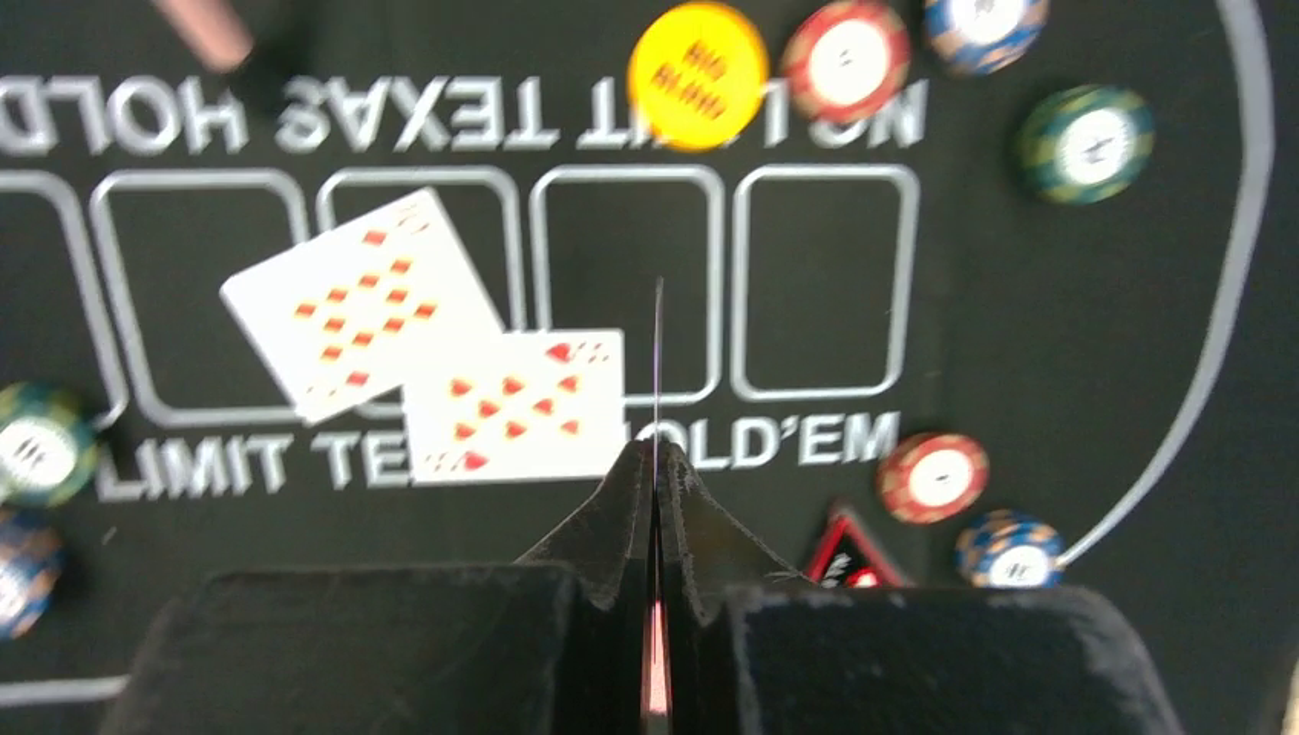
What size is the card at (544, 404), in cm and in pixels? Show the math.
Real span ≈ 8.9 cm
Endpoints: (403, 412), (622, 401)
Span in pixels = √((622 - 403)² + (412 - 401)²) = 219 px
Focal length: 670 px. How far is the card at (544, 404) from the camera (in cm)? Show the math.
Depth = focal length · real span / span in pixels = 670 · 8.9 / 219 = 27.2 cm
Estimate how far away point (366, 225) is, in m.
0.25
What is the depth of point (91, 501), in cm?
26.9
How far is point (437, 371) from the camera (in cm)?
26.7
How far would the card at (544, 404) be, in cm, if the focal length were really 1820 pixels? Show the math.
Depth = focal length · real span / span in pixels = 1820 · 8.9 / 219 = 74.0 cm
